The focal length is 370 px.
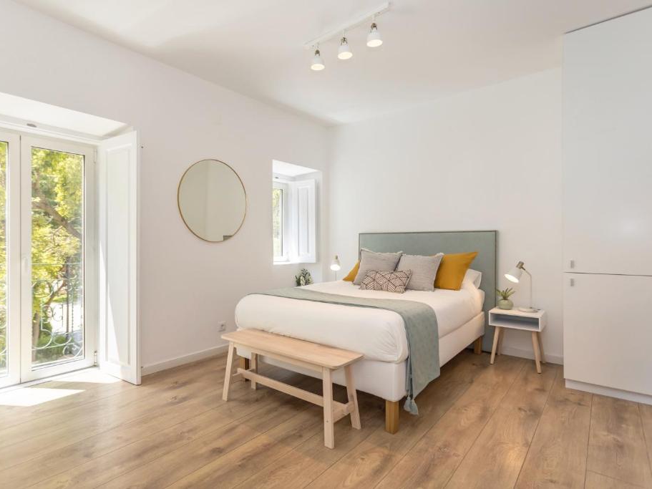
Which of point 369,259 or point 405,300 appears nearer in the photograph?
point 405,300

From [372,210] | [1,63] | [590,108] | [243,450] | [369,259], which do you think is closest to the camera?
[243,450]

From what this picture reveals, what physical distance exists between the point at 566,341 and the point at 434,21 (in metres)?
2.62

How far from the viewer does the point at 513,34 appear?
9.68 feet

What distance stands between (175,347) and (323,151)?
3.22 metres

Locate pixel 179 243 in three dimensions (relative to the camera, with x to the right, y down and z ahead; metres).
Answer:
(-1.41, -0.01, 3.49)

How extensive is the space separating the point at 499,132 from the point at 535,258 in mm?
1347

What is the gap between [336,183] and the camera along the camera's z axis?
521 cm

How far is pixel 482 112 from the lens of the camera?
13.1 ft

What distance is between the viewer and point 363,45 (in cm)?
306

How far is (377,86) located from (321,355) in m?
2.91

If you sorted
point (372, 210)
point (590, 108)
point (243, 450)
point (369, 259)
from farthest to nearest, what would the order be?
1. point (372, 210)
2. point (369, 259)
3. point (590, 108)
4. point (243, 450)

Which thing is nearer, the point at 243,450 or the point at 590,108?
the point at 243,450

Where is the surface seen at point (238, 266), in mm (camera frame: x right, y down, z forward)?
(-974, 247, 4079)

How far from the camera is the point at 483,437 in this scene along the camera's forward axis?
2188 millimetres

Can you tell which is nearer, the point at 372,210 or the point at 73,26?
the point at 73,26

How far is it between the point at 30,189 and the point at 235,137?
6.31ft

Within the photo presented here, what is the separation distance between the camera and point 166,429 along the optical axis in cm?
223

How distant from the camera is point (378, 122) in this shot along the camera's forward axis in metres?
4.78

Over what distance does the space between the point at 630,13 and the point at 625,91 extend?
1.78 ft

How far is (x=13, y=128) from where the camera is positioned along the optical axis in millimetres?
2815

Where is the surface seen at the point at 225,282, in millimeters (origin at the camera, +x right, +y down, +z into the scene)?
(-1079, 408, 3935)

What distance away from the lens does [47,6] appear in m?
2.49
